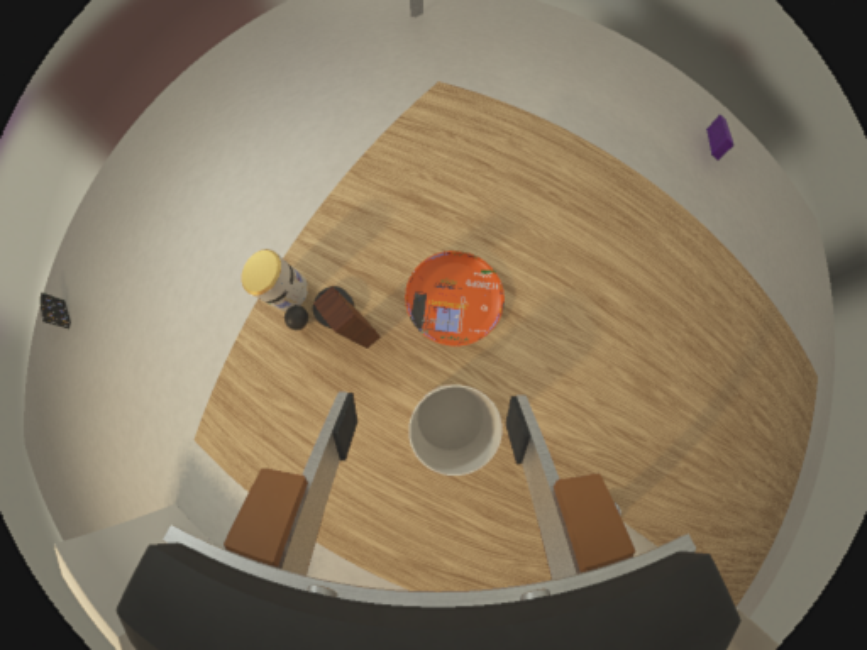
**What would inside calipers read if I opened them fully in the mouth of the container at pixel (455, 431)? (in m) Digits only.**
0.103

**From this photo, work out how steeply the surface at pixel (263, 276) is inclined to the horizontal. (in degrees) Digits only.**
1

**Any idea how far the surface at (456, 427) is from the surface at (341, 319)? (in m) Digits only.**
0.248

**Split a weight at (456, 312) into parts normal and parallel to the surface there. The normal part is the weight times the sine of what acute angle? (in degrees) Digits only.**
90

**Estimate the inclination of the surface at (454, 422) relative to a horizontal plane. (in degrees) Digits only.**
0

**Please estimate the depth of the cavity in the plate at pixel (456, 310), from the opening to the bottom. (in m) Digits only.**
0.012

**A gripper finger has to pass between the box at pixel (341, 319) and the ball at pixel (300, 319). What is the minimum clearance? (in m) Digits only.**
0.072

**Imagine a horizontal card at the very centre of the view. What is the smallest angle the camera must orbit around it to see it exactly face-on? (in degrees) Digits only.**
11

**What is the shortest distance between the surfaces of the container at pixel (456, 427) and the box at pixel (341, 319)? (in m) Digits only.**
0.116

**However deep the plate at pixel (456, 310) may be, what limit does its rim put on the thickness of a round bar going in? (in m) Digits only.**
0.154

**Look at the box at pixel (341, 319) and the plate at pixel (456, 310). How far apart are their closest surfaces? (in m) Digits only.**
0.055

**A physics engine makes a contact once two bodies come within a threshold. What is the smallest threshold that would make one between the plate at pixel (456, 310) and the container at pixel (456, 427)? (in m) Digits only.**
0.059

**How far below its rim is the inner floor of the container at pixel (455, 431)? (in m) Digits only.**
0.124

